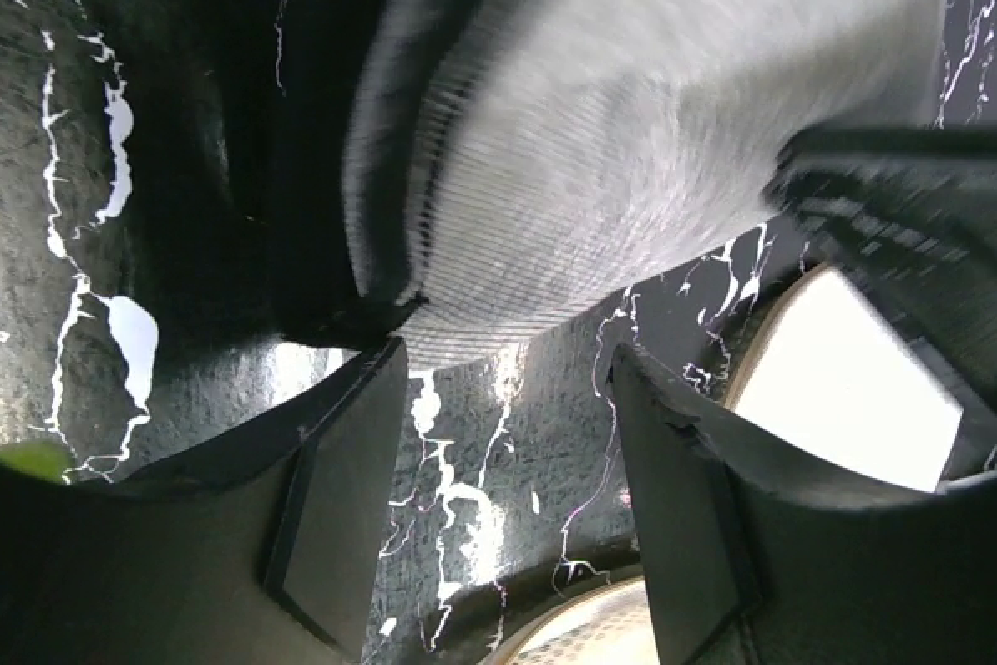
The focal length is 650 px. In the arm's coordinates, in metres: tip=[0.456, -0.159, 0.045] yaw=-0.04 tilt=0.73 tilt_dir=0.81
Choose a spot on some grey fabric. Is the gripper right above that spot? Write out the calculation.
Grey fabric: pixel (737, 5)
Where the gripper would land: (495, 343)
Offset right in the image ≈ 0.044 m
Offset up in the image ≈ 0.075 m
Image right, in the arm's axes = (cos(yaw), sin(yaw)) = (cos(-0.04), sin(-0.04)) = (0.999, -0.040)
Image up, in the arm's axes = (-sin(yaw), cos(yaw)) = (0.040, 0.999)
Move = offset right × image right + offset up × image up = 0.044 × (0.999, -0.040) + 0.075 × (0.040, 0.999) = (0.047, 0.073) m
Goal = tip + move = (0.456, -0.159) + (0.047, 0.073) = (0.503, -0.086) m
Length of the move = √(0.047² + 0.073²) = 0.087 m
Lined up (within 0.02 m)? 0.087 ≥ 0.02, so no
